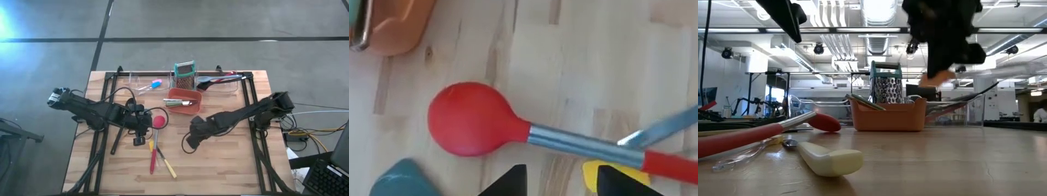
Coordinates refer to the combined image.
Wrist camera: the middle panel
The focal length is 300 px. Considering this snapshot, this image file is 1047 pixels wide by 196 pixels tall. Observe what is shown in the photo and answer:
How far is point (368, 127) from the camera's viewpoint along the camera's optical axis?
0.300 meters

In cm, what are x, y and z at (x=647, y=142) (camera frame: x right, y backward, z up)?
(11.7, -27.2, -4.2)

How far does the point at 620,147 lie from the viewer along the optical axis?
25.0cm

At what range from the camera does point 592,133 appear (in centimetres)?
27.9

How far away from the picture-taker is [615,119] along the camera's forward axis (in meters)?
0.280

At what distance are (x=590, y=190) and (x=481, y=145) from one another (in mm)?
110

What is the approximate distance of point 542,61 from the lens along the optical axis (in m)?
0.298

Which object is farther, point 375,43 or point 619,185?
point 375,43

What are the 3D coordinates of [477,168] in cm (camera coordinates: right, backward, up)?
(-4.4, -28.3, -6.8)

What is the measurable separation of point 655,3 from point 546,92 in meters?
0.142

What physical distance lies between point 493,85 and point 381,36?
0.105 m

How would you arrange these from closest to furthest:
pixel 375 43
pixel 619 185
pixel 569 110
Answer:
pixel 619 185 < pixel 375 43 < pixel 569 110

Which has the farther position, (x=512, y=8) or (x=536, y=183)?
(x=512, y=8)

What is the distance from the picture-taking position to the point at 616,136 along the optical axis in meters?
0.277

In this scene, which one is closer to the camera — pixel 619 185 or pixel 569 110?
pixel 619 185

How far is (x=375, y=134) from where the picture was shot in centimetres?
29.8

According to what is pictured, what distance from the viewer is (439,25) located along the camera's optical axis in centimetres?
31.5

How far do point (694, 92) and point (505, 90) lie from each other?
182 mm

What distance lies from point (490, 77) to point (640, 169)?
0.166 metres

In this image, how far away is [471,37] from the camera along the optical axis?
31.0cm

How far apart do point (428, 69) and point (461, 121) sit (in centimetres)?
8.0

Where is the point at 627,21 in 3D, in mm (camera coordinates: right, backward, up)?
(104, -298, 76)

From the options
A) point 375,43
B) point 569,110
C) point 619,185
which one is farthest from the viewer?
point 569,110
